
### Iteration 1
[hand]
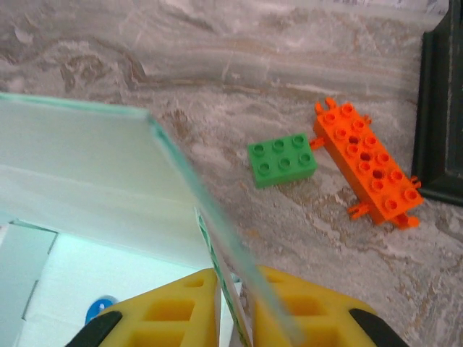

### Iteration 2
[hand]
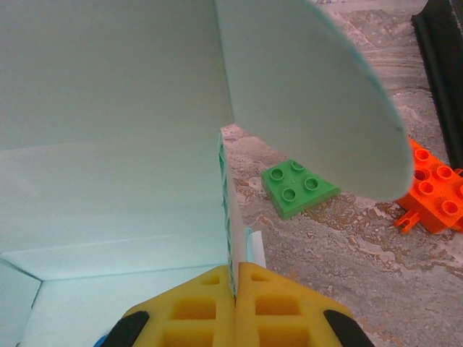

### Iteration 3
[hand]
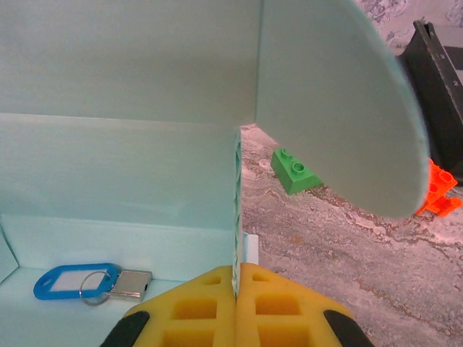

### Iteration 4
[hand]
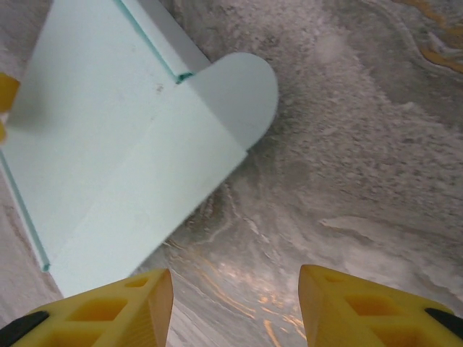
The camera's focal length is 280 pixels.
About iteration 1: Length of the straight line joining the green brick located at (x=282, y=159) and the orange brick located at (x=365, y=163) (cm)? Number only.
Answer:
6.2
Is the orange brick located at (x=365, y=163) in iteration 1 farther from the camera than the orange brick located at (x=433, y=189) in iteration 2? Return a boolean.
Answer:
True
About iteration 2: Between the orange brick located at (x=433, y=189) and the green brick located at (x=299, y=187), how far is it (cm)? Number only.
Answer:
7.9
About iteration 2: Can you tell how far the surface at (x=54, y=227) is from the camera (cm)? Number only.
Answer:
13.9
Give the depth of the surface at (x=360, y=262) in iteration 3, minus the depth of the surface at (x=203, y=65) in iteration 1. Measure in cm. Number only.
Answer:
-9.6
